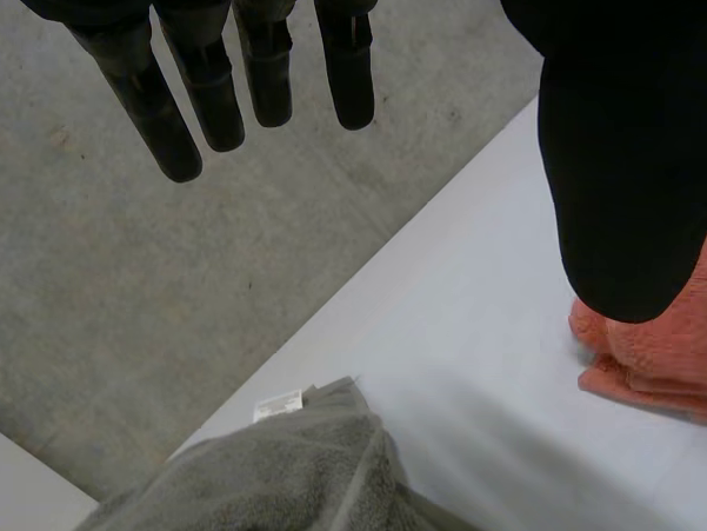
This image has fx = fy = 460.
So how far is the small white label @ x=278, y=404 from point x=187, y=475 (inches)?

4.7 inches

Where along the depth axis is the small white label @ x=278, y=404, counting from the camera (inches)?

16.2 inches

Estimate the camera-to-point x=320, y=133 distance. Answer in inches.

27.1 inches

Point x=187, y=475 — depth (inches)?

11.7 inches

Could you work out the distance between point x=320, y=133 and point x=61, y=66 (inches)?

13.6 inches

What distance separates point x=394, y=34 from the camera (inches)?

27.8 inches

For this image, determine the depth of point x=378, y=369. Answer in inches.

17.3 inches

